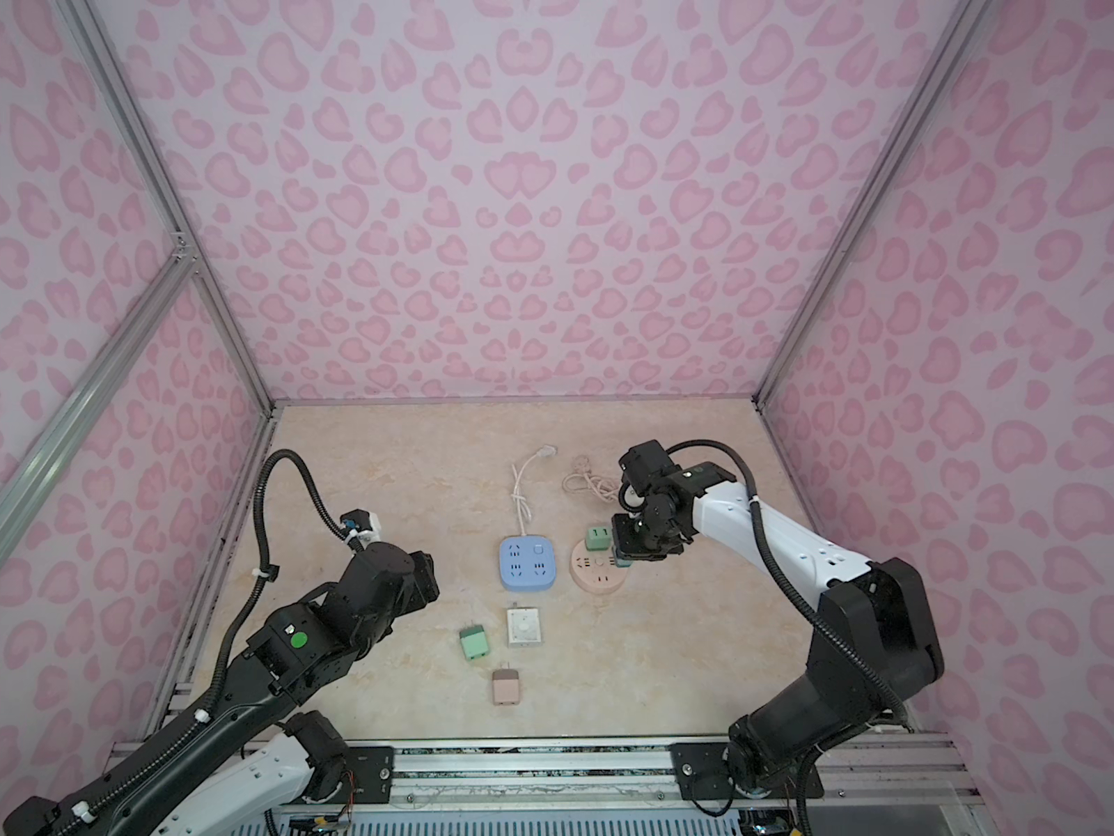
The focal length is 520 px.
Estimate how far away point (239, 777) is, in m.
0.571
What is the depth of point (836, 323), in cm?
101.7
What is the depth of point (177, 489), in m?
0.954
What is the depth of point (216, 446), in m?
1.080
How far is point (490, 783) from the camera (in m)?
0.749
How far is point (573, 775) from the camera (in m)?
0.764
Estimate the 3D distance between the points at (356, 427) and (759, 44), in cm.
99.2
